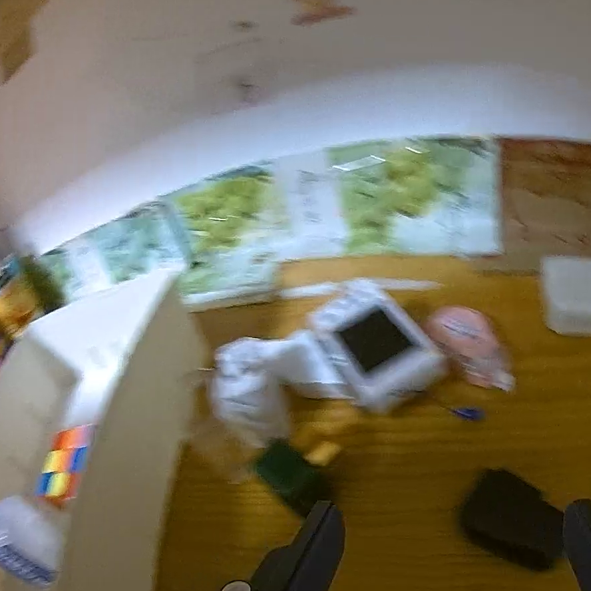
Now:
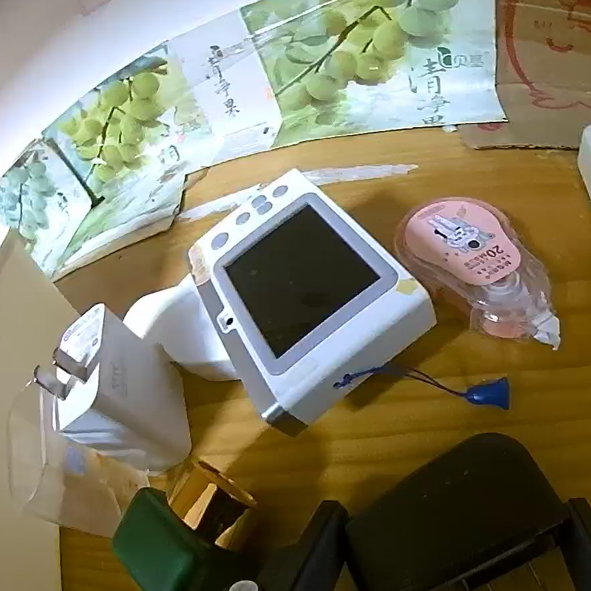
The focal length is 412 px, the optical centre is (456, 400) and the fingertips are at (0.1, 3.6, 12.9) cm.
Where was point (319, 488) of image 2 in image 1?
[374, 455]
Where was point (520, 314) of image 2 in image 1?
[492, 374]
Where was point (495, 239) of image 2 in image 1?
[481, 333]
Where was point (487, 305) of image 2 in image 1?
[473, 367]
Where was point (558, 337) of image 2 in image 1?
[513, 387]
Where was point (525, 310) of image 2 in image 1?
[495, 372]
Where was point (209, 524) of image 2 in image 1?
[320, 458]
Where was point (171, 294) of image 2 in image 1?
[287, 343]
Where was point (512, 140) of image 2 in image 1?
[502, 267]
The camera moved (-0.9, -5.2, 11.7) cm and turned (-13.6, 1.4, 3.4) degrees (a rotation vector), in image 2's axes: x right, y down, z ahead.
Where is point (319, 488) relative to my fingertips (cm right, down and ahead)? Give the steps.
Match in image 1: (374, 455)
Lens distortion: small
Corrected for the turn = (374, 455) rotated by (13.6, -1.4, -3.4) degrees = (364, 362)
Disparity in y = 362 - 488 = -126 px
Pixels from centre = 362 - 400 = -38 px
Depth = (focal length × move down - pixels from centre × move ahead) / disparity = (412 × (-5.2) - (-38) × 11.7) / (-126) = (-2142.4 - (-444.6)) / (-126) = -1697.8 / (-126) = 13.5 cm
Right of the camera ≈ -4.7 cm
Down from the camera ≈ 3.0 cm
Offset = (right, down, depth) - fingertips = (-4.7, 3.0, 13.5) - (0.1, 3.6, 12.9) = (-4.8, -0.6, 0.6) cm
Would the fingertips close on that exact spot? maybe
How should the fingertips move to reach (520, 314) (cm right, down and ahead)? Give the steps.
Match in image 1: (492, 374)
Lens distortion: small
Corrected for the turn = (492, 374) rotated by (13.6, -1.4, -3.4) degrees = (479, 271)
Disparity in y = 271 - 314 = -43 px
Pixels from centre = 271 - 400 = -129 px
Depth = (focal length × move down - pixels from centre × move ahead) / disparity = (412 × (-5.2) - (-129) × 11.7) / (-43) = (-2142.4 - (-1509.3)) / (-43) = -633.1 / (-43) = 14.7 cm
Right of the camera = (x - centre x) × depth / focal length = (520 - 456) × 14.7 / 412 = 2.3 cm
Down from the camera = (y - centre y) × depth / focal length = (314 - 400) × 14.7 / 412 = -3.1 cm
Offset = (right, down, depth) - fingertips = (2.3, -3.1, 14.7) - (0.1, 3.6, 12.9) = (2.2, -6.7, 1.8) cm
Would the fingertips close on that exact spot? no
